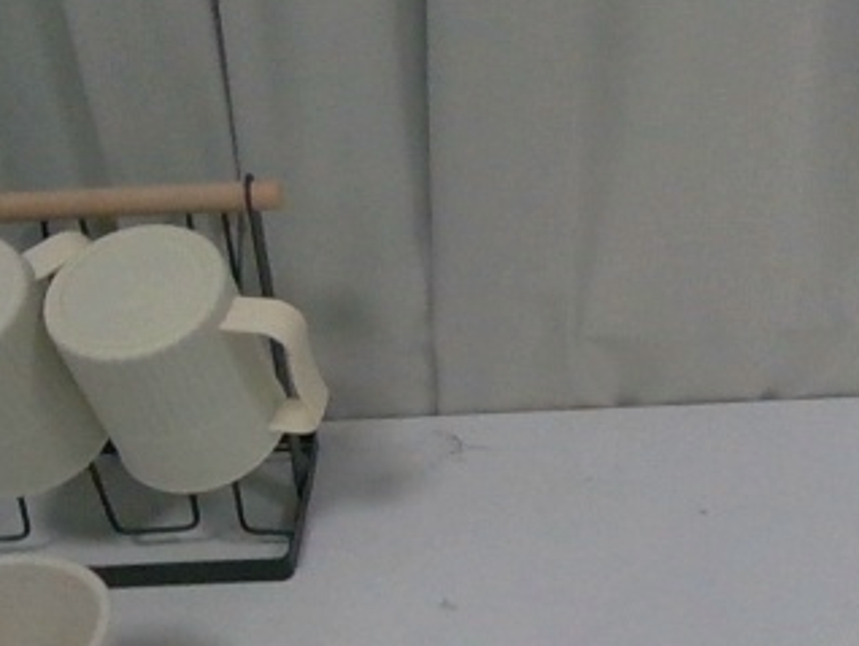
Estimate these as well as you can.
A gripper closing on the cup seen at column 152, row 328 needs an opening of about 8.7cm.
